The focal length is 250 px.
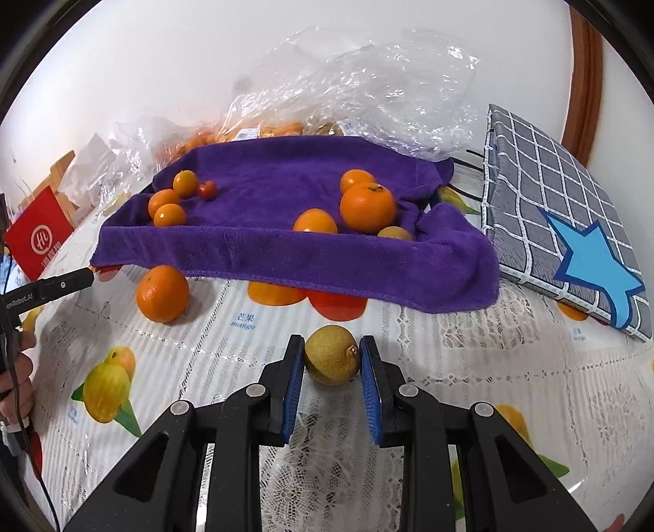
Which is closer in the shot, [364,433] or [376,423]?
[376,423]

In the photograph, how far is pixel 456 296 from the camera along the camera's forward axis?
14.3 centimetres

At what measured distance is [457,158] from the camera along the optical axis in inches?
11.65

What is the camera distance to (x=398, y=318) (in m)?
0.149

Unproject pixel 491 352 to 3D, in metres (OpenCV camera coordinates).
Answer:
(0.097, 0.045, 0.126)

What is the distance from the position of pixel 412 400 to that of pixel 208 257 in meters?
0.159

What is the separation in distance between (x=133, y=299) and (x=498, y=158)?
0.397 metres

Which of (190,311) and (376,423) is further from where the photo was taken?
(190,311)

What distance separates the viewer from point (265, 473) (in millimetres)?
90

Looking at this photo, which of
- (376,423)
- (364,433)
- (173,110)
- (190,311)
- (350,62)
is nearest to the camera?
(376,423)

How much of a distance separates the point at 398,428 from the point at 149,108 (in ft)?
2.474

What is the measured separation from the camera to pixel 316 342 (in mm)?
110

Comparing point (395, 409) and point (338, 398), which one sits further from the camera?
point (338, 398)

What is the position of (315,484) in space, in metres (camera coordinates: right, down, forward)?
(-0.008, 0.094, 0.087)

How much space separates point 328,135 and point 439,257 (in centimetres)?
23.5

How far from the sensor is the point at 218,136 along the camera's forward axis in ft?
1.247

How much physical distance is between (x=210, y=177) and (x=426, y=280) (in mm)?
304

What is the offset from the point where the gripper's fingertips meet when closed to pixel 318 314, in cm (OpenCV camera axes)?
(-1.0, -1.4, 2.5)

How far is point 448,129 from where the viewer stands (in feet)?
0.800

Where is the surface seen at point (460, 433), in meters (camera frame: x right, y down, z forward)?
(0.041, 0.050, 0.062)

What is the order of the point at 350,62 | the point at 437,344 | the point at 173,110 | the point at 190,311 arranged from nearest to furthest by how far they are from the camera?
the point at 437,344
the point at 190,311
the point at 350,62
the point at 173,110

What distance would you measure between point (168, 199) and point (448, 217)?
26.7cm

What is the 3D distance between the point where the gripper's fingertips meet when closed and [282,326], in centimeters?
3.8

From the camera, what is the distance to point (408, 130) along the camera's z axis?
0.878 ft

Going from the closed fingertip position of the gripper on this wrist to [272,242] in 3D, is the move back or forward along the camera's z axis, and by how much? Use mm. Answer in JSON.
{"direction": "forward", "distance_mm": 22}

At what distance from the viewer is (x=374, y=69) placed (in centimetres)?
25.7

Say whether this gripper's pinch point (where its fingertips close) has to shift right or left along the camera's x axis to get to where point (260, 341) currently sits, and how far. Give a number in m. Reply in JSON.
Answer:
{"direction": "left", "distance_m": 0.044}
